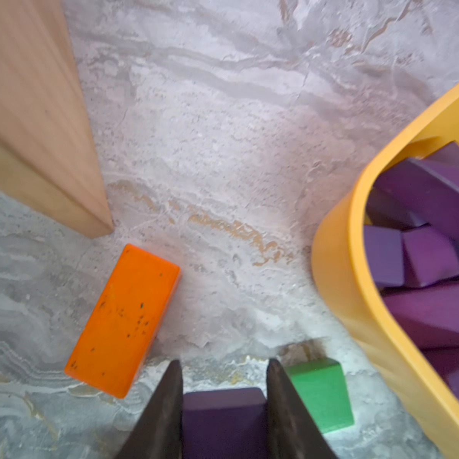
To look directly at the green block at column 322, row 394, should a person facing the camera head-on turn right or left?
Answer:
left
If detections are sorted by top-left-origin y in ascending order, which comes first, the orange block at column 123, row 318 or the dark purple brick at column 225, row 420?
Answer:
the orange block
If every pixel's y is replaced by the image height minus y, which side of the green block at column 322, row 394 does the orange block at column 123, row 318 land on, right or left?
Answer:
left
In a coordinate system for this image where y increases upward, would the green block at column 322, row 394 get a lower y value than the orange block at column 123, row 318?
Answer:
yes
